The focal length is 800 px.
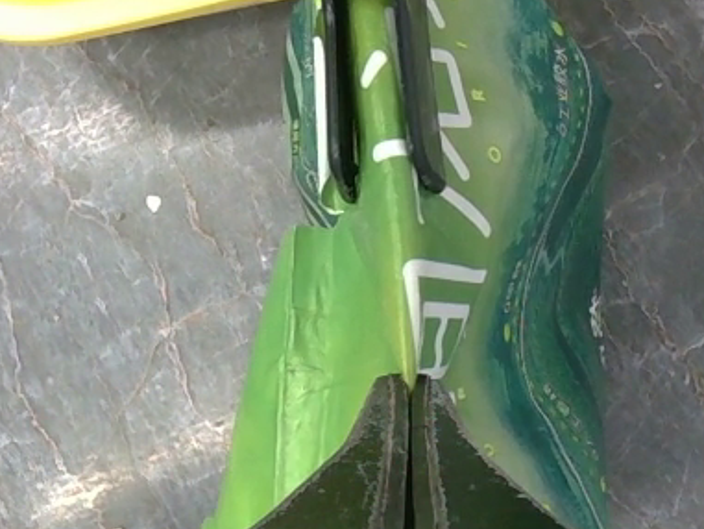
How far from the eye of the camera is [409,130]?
14.8 centimetres

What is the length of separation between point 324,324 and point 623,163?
0.20 m

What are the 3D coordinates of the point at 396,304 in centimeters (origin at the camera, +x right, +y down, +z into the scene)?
(0.8, 0.7, 14.2)

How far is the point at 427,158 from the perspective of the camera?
0.15m

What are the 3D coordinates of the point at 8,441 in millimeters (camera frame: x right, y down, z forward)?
(-155, 80, 370)

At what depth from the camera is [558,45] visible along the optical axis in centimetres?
21.4

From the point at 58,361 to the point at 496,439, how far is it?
25.9 centimetres

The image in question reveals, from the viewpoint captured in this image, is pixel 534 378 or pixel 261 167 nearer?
pixel 534 378

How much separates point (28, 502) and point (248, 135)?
193 mm

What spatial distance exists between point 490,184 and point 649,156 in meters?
0.19

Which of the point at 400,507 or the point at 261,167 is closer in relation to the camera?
the point at 400,507

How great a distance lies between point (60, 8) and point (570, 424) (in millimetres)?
214

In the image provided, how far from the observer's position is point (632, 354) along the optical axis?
0.34 meters

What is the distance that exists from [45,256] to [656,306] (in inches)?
10.69

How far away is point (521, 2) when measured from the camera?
20.1 centimetres

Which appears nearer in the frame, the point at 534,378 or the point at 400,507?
the point at 400,507

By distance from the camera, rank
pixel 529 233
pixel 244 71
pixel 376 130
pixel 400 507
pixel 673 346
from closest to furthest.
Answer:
pixel 400 507 → pixel 376 130 → pixel 529 233 → pixel 673 346 → pixel 244 71

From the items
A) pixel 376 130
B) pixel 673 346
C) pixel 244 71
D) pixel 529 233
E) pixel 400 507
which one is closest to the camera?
pixel 400 507

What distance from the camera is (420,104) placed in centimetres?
15.0

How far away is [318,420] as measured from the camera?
0.592ft

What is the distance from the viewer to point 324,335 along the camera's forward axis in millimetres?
185

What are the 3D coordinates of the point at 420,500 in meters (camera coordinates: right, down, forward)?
(0.008, 0.027, 0.090)

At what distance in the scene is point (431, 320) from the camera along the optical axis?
0.14 m
